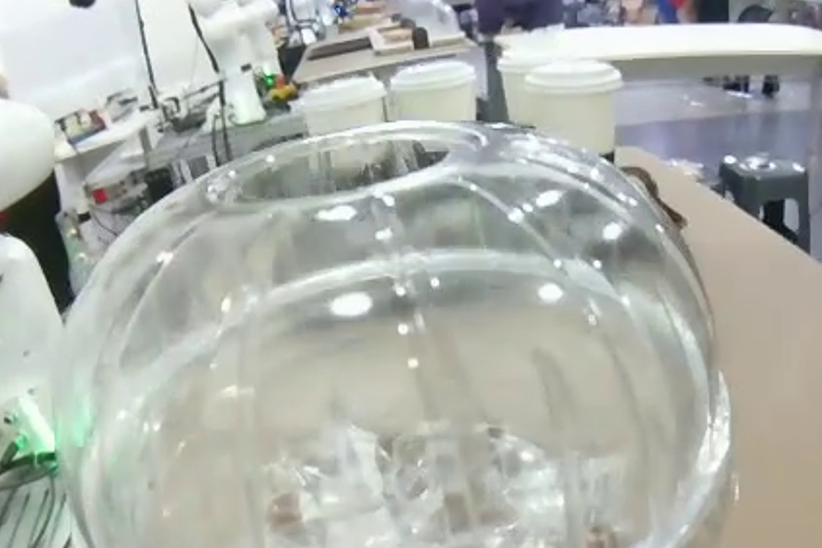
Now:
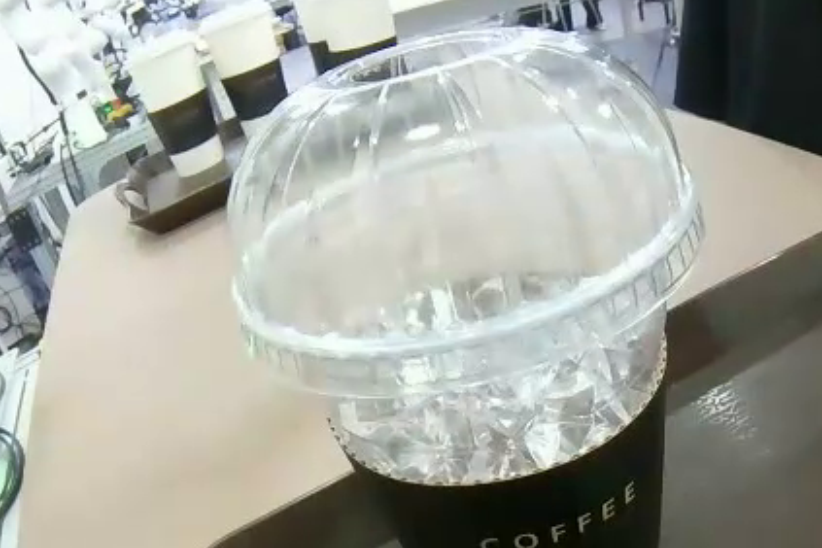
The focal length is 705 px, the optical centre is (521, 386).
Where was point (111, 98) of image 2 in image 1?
[276, 72]
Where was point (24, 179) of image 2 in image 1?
[171, 138]
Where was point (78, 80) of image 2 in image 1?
[245, 50]
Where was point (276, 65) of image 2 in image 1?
hidden
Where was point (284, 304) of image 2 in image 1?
moved
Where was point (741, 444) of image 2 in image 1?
out of view
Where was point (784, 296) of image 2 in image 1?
out of view
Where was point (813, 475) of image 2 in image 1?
out of view
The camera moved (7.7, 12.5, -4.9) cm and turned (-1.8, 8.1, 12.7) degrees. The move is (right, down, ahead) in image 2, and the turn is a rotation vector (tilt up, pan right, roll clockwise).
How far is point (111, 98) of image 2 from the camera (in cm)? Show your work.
Match in image 1: (276, 72)
Lens distortion: too large to triangulate
Estimated depth ~ 210.4 cm
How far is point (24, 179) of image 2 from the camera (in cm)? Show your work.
Match in image 1: (171, 138)
Lens distortion: too large to triangulate
Estimated depth ~ 195.8 cm
